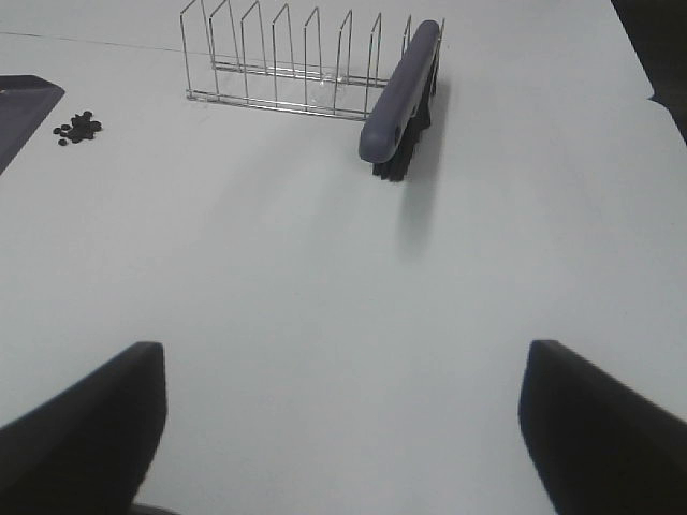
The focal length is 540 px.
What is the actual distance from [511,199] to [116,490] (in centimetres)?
50.2

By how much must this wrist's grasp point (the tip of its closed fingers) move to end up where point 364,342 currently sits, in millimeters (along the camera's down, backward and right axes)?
(49, -295, 16)

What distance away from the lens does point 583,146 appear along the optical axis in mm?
612

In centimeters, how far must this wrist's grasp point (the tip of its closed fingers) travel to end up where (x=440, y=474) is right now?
26.2

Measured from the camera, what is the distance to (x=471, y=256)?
0.484 meters

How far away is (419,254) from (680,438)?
15.95 inches

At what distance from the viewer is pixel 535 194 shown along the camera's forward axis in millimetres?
550

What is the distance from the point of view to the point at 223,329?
418 mm

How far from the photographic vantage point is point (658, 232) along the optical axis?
0.515m

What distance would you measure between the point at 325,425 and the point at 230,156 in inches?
12.66

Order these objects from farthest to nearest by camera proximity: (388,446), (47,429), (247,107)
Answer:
(247,107), (388,446), (47,429)

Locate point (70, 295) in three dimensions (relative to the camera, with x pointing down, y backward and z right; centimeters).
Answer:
(4.6, -43.6, -22.0)

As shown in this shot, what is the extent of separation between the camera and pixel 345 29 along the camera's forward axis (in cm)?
80.0

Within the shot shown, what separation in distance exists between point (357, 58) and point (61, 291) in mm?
486

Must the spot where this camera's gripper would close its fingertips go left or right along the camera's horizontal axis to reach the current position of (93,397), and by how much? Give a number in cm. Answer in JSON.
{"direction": "left", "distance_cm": 4.2}

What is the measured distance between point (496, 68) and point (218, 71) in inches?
14.64

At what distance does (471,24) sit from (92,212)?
61.5cm

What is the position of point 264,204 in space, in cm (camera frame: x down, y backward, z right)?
(-3.4, -52.4, -7.7)

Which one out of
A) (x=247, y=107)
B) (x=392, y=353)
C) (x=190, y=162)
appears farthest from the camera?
(x=247, y=107)

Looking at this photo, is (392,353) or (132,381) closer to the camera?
(132,381)

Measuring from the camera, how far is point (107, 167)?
0.555 metres

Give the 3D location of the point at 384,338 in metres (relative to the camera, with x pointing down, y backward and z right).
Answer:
(0.077, -0.418, 0.032)

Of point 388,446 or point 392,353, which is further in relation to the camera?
point 392,353

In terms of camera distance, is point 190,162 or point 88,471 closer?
point 88,471

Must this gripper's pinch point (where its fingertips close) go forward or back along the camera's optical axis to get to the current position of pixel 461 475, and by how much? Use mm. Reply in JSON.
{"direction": "forward", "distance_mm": 225}

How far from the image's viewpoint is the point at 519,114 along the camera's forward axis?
0.656m

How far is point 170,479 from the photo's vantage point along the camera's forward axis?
33.8 centimetres
